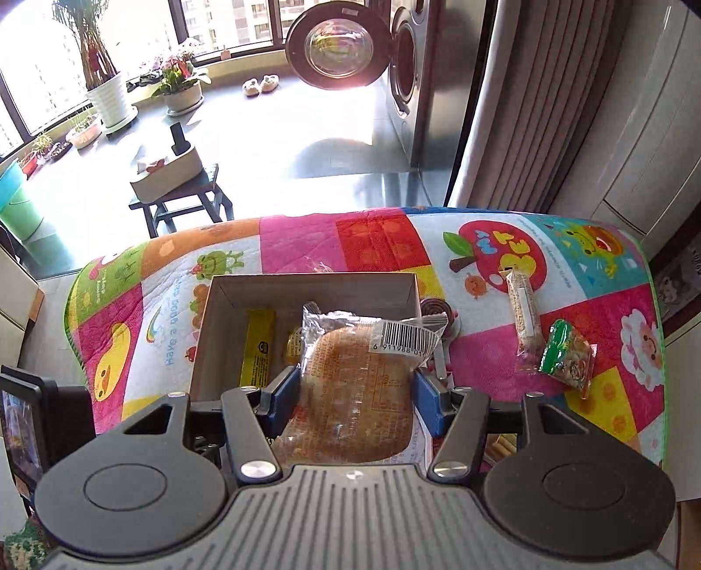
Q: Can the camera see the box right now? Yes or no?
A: yes
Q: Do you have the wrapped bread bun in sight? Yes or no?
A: yes
